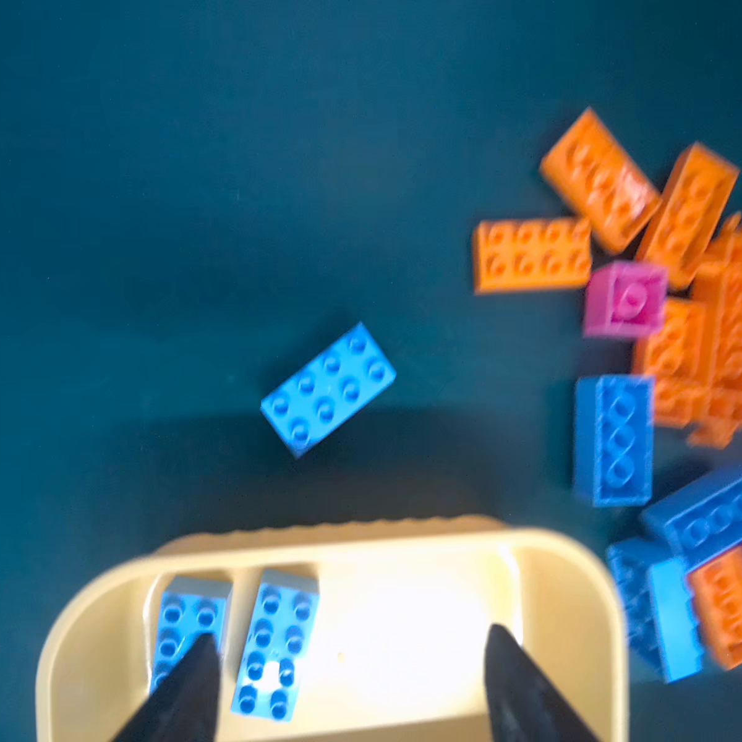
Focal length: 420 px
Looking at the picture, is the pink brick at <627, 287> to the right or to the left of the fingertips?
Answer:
Right.
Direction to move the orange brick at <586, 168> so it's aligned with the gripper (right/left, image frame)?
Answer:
Left.
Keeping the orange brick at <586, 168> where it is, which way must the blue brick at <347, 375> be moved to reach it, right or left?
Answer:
Right.
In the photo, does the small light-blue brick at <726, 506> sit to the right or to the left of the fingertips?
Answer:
Right.
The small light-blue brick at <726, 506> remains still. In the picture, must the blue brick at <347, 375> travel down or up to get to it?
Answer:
Down.
